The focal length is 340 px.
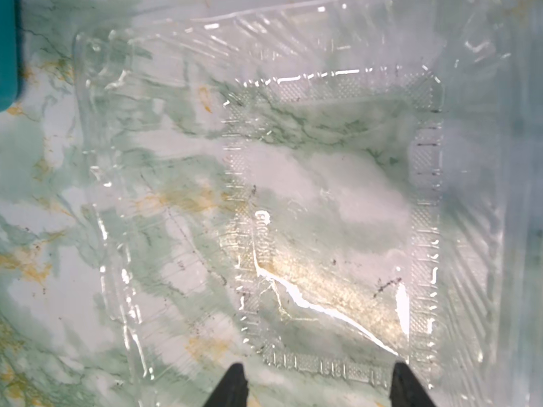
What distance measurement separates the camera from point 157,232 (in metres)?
0.189

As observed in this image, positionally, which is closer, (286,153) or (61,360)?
(286,153)

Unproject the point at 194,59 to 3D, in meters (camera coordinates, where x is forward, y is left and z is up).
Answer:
(0.158, 0.035, 0.062)

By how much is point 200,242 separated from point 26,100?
13.1cm

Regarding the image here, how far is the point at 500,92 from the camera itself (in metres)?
0.113

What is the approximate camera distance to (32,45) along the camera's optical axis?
196 mm

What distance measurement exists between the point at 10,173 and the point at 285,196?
0.601 feet

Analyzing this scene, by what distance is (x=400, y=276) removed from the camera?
5.57 inches

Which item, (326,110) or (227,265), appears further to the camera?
(227,265)

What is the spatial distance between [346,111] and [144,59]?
0.103 m

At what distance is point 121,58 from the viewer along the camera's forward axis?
17.4 centimetres

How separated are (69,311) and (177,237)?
0.104m

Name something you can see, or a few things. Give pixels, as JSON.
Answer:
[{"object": "empty clear container", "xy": [330, 188]}]

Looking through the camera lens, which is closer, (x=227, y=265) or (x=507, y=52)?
(x=507, y=52)

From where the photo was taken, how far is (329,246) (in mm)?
151

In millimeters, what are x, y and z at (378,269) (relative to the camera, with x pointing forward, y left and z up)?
(144, -48, -27)

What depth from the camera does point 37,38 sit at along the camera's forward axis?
0.635ft

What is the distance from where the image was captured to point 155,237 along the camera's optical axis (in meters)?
0.190
